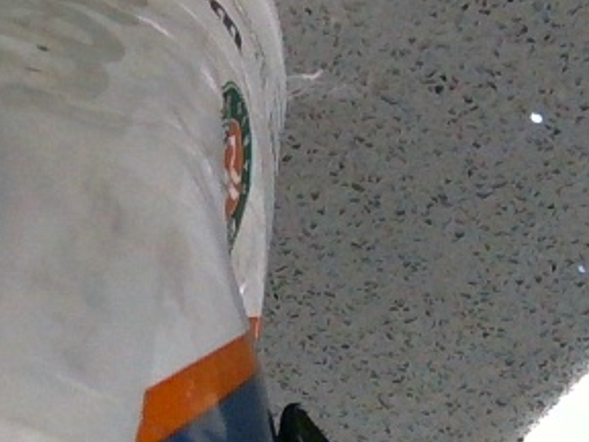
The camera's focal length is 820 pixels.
**Question:** Compare the depth of the spot at pixel [350, 148] and the spot at pixel [178, 402]. Which is farther? Answer in a sentence.
**Answer:** Between the spot at pixel [178, 402] and the spot at pixel [350, 148], the one that lies farther from the camera is the spot at pixel [350, 148].

**Question:** Judging by depth only, is the spot at pixel [328, 172] nearer to the viewer than the spot at pixel [219, 400]? Write 1 for yes and 0 for no.
**Answer:** 0

**Question:** Quick one: the spot at pixel [80, 230] nearer the lens than the spot at pixel [408, 5]? Write 1 for yes and 0 for no.
**Answer:** 1

**Question:** How far do you reckon the spot at pixel [377, 62] is from the spot at pixel [178, 402]? Answer in a sentence.
**Answer:** Going straight from the spot at pixel [377, 62] to the spot at pixel [178, 402] covers 20.3 cm.

**Question:** Estimate how far the spot at pixel [328, 172] lies from the spot at pixel [408, 5] in the physical scene. Answer in a sentence.
**Answer:** The distance of the spot at pixel [408, 5] from the spot at pixel [328, 172] is about 5.7 cm.

**Question:** what depth is the spot at pixel [377, 62] at
Answer in a sentence.
**Answer:** In camera coordinates, the spot at pixel [377, 62] has a depth of 26.0 cm.

